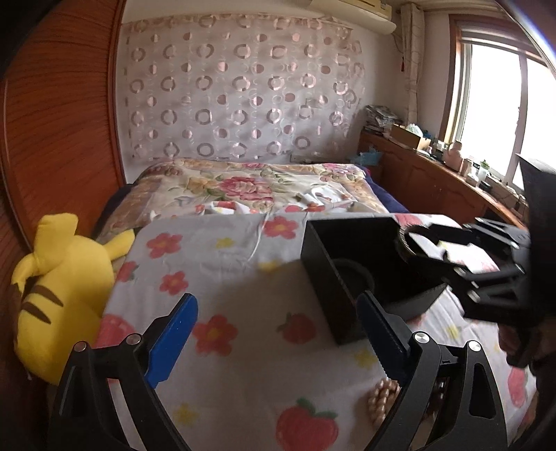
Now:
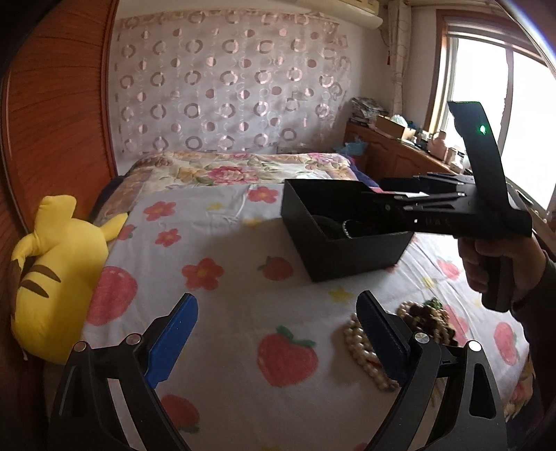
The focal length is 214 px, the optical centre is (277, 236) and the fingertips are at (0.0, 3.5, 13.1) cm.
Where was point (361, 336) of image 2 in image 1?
[384, 405]
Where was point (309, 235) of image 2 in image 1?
[333, 288]
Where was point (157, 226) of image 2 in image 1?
[161, 266]
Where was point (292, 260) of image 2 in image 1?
[314, 317]
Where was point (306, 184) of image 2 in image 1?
[332, 223]
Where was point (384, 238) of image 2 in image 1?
[417, 297]
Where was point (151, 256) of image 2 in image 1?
[155, 307]
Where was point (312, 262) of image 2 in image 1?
[336, 320]
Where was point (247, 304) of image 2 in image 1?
[265, 374]
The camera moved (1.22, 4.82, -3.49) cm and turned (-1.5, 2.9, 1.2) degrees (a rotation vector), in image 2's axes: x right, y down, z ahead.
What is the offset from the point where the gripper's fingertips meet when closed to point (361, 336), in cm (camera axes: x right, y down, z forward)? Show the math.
Match in image 1: (384, 405)
Lens distortion: too large to triangulate
Depth ~ 15.9 cm
Right of the camera ~ 7.2 cm
Down from the camera ~ 8.6 cm
From the fingertips = (right, down, depth) - fingertips = (7.2, 8.6, 15.9) - (0.0, 3.5, 13.1) = (7.2, 5.1, 2.8) cm
Between the fingers? no
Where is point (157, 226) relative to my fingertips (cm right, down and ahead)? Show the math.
Match in image 1: (161, 266)
Lens distortion: too large to triangulate
Depth ~ 26.2 cm
Right of the camera ~ -16.6 cm
Down from the camera ~ -1.3 cm
From the fingertips = (right, down, depth) - fingertips = (-16.6, -1.3, 26.2) - (0.0, 3.5, 13.1) = (-16.6, -4.8, 13.1) cm
Between the fingers? no
